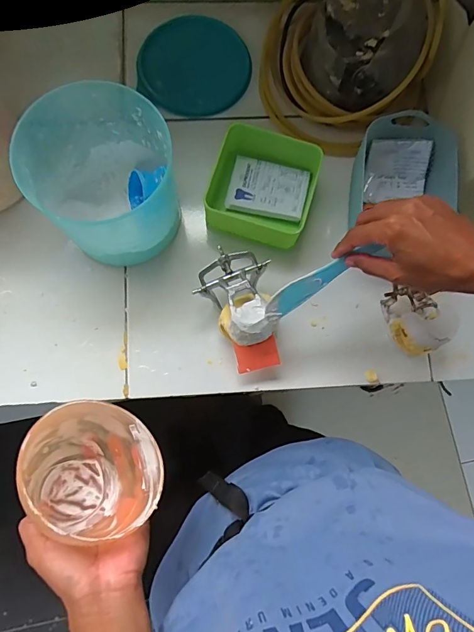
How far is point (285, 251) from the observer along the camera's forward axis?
556mm

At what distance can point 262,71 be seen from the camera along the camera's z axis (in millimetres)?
606

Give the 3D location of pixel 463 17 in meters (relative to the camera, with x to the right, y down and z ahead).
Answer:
(0.280, -0.370, 0.500)

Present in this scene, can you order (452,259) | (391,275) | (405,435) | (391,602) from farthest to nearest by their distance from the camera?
1. (405,435)
2. (391,275)
3. (452,259)
4. (391,602)

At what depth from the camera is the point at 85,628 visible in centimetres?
30.5

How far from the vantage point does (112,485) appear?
40.7 centimetres

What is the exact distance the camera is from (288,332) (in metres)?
0.539

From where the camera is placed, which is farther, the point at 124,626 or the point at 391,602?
the point at 124,626

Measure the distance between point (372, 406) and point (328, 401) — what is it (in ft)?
0.474

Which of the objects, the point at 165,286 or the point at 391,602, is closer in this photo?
the point at 391,602

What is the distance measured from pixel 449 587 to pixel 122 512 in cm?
27.5

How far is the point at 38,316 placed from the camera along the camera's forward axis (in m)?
0.532

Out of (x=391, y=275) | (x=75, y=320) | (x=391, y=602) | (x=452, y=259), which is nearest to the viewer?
(x=391, y=602)

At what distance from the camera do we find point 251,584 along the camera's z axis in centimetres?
27.9

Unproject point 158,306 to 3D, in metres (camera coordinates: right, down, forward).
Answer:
(-0.105, -0.013, 0.540)

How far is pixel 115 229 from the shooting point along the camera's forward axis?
18.36 inches

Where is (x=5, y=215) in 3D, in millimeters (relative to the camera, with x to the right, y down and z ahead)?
(-321, -139, 561)

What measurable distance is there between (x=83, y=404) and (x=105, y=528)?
0.113 m

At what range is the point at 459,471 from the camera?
1.290 metres

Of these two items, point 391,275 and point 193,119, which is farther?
point 193,119

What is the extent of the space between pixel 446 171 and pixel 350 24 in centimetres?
22.0

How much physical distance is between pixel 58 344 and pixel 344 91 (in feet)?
1.706

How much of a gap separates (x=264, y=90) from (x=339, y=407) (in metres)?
1.038
